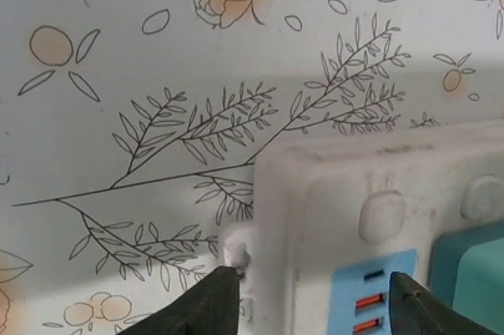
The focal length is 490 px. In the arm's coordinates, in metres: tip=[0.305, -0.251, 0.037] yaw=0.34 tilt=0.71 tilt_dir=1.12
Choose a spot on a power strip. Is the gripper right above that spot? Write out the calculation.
Power strip: pixel (353, 211)
Going straight down, the gripper lands at: (312, 279)
Error right in the picture ≈ 0.009 m
Error up in the picture ≈ 0.023 m
Picture right, in the arm's axes = (cos(yaw), sin(yaw)) = (cos(0.34), sin(0.34)) = (0.943, 0.333)
Picture up, in the arm's axes = (-sin(yaw), cos(yaw)) = (-0.333, 0.943)
Move = error right × picture right + error up × picture up = 0.009 × (0.943, 0.333) + 0.023 × (-0.333, 0.943) = (0.001, 0.025) m
Target = tip + move = (0.305, -0.251) + (0.001, 0.025) = (0.306, -0.226) m
Distance to move = √(0.001² + 0.025²) = 0.025 m
Lined up (within 0.02 m)? 0.025 ≥ 0.02, so no
